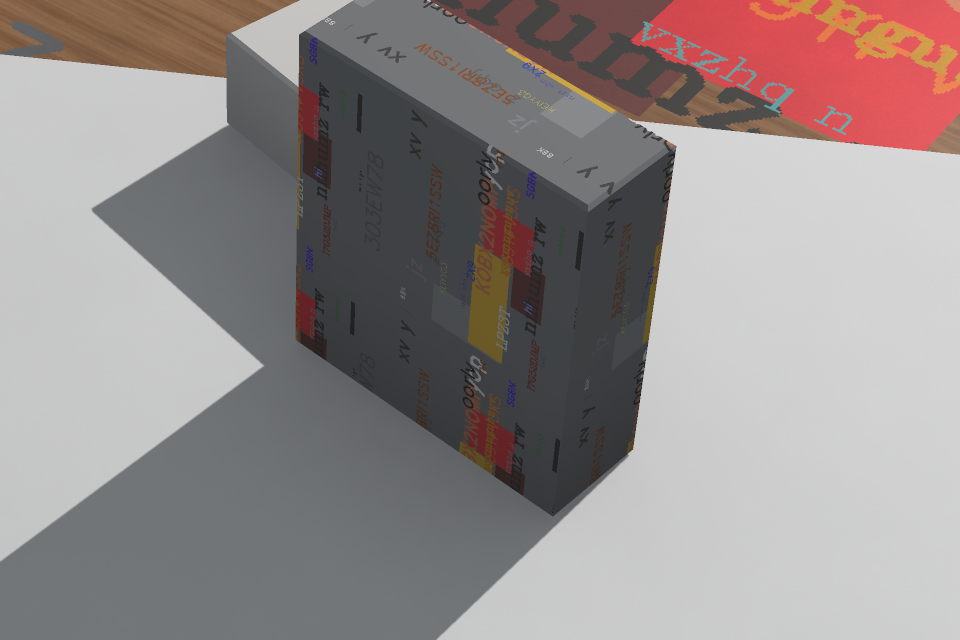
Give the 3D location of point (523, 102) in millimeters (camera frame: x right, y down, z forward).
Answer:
(8, -41, 497)

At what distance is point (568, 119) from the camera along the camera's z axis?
0.49m

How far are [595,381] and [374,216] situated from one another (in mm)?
54

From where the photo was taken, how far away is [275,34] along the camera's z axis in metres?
0.60

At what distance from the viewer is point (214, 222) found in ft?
1.94

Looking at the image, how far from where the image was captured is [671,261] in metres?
0.59

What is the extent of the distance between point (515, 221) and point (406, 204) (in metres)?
0.03

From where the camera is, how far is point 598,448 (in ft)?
1.75

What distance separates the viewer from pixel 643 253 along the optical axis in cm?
50.4

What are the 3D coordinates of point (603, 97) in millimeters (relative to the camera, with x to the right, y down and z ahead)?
(29, -53, 635)

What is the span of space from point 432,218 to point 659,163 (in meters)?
0.05

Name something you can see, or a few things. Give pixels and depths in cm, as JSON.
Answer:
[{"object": "box", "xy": [477, 242], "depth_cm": 50.4}]

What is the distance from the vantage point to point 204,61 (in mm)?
636

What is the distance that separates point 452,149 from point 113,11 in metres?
0.18

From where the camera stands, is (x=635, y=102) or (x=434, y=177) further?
(x=635, y=102)

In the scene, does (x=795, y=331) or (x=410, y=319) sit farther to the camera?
(x=795, y=331)

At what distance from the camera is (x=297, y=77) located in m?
0.59

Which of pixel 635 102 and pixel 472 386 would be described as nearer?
pixel 472 386
